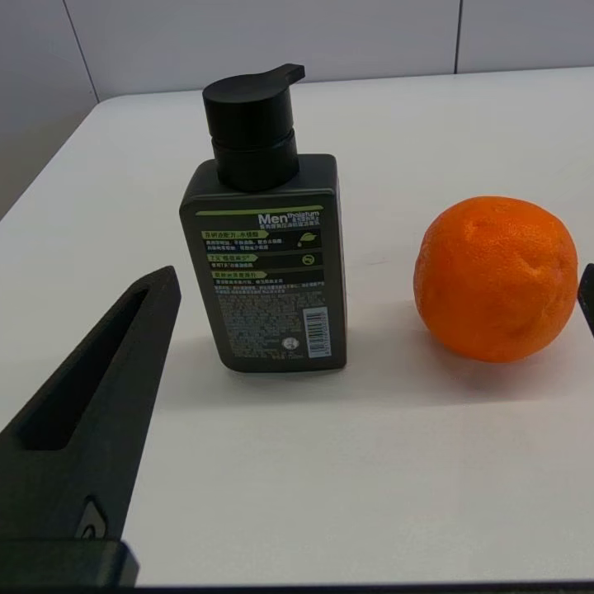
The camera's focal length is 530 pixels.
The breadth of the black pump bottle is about six centimetres.
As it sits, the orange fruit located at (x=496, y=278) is seven centimetres tall.
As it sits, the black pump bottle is fourteen centimetres tall.
